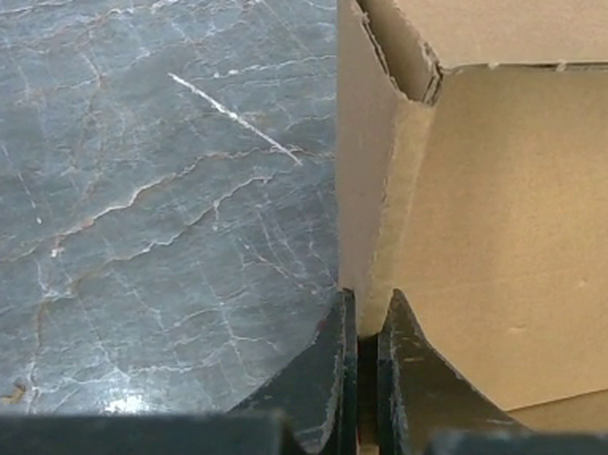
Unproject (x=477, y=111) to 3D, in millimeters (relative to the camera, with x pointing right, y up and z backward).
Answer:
(45, 30, -158)

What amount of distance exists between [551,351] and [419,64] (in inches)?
6.48

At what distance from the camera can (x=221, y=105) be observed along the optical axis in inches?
10.61

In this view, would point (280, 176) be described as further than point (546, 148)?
Yes

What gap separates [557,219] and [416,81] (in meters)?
0.11

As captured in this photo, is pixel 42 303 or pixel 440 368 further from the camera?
pixel 42 303

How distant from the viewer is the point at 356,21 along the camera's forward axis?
119 mm

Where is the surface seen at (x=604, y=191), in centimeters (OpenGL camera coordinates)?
(9.2, 1.1, -18.1)

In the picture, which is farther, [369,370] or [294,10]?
[294,10]

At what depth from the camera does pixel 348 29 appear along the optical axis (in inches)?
5.07

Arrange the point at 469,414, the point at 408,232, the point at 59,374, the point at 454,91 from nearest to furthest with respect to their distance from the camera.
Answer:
the point at 469,414 → the point at 454,91 → the point at 408,232 → the point at 59,374

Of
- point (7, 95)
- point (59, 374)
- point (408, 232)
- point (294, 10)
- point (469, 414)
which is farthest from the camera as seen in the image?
point (294, 10)

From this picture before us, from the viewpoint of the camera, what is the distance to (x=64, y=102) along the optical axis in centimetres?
26.4

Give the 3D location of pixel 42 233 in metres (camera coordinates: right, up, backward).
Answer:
(-0.099, -0.002, -0.251)

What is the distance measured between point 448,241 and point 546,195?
0.107ft

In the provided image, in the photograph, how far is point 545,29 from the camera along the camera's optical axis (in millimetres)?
101

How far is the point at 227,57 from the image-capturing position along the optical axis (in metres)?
0.28

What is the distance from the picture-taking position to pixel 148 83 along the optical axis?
269 millimetres

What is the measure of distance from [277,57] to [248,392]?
14.3 cm

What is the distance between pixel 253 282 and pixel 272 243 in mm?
18

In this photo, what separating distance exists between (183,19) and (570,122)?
0.588ft

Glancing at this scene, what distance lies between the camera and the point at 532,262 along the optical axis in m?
0.19

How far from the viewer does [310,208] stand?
0.26 metres
